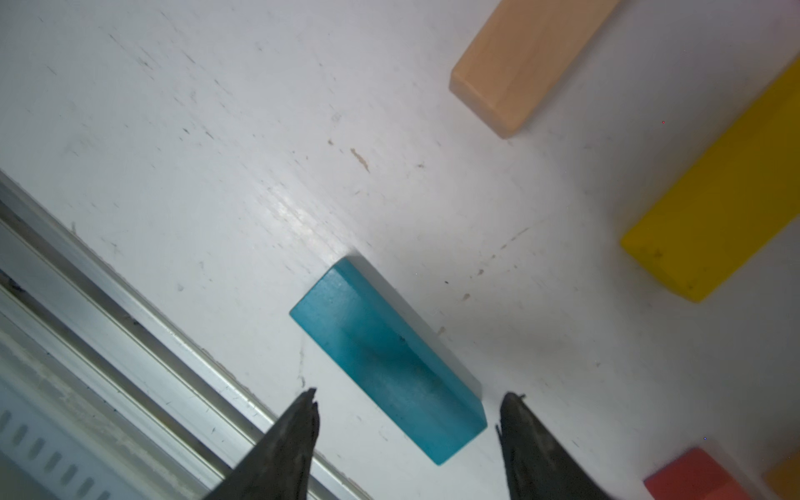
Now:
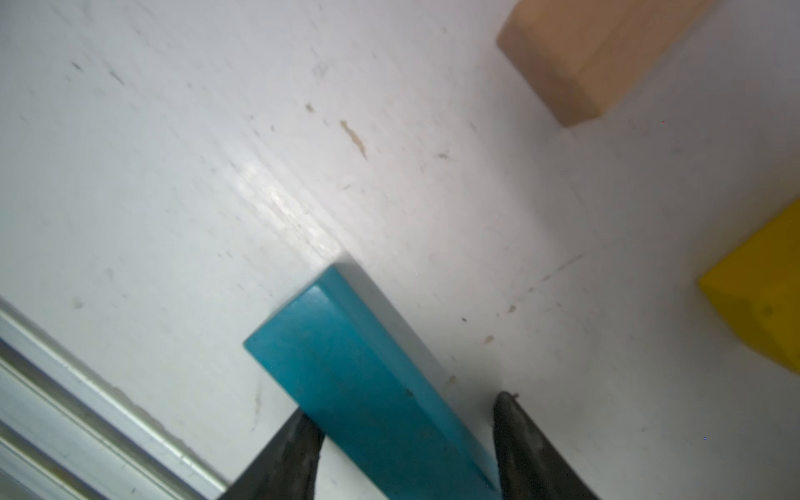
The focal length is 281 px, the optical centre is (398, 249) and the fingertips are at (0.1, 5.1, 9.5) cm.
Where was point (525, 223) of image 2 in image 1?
[483, 207]
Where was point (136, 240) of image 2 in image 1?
[219, 239]
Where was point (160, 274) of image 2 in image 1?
[234, 263]
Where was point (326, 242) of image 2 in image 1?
[345, 232]
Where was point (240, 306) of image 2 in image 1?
[288, 283]
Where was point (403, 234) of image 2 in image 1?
[398, 222]
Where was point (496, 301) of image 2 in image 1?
[469, 266]
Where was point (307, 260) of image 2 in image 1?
[333, 246]
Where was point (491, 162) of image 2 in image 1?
[455, 167]
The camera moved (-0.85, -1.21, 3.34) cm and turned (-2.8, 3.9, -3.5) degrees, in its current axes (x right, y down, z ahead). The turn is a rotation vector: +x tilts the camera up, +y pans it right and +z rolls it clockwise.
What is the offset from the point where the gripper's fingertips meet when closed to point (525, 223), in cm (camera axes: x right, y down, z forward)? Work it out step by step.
Same point in image 1: (483, 207)
Lens distortion: small
Without the rotation = (483, 207) rotated by (2.8, -3.9, 3.5) degrees = (466, 198)
Disparity in x = 466 − 525 = -59 px
Pixels from centre = 466 − 398 = 68 px
Depth = (focal length × move right − pixels from centre × move ahead) / disparity = (281 × (-0.85) − 68 × 3.34) / (-59) = (-238.85 − 227.12) / (-59) = -465.97 / (-59) = 7.9 cm
Right of the camera = (x − centre x) × depth / focal length = (525 − 398) × 7.9 / 281 = 3.6 cm
Down from the camera = (y − centre y) × depth / focal length = (223 − 249) × 7.9 / 281 = -0.7 cm
Offset = (right, down, depth) − fingertips = (3.6, -0.7, 7.9) − (0.1, 5.1, 9.5) = (3.5, -5.8, -1.6) cm
If I closed now, would that point be between the fingertips? no
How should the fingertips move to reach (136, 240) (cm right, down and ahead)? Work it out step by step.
Same point in image 1: (219, 239)
Lens distortion: small
Without the rotation = (219, 239) rotated by (2.8, -3.9, 3.5) degrees = (191, 212)
Disparity in x = 191 − 136 = 55 px
Pixels from centre = 191 − 398 = -207 px
Depth = (focal length × move right − pixels from centre × move ahead) / disparity = (281 × (-0.85) − (-207) × 3.34) / 55 = (-238.85 − (-691.38)) / 55 = 452.53 / 55 = 8.2 cm
Right of the camera = (x − centre x) × depth / focal length = (136 − 398) × 8.2 / 281 = -7.6 cm
Down from the camera = (y − centre y) × depth / focal length = (240 − 249) × 8.2 / 281 = -0.3 cm
Offset = (right, down, depth) − fingertips = (-7.6, -0.3, 8.2) − (0.1, 5.1, 9.5) = (-7.7, -5.4, -1.3) cm
If I closed now, would that point be between the fingertips? no
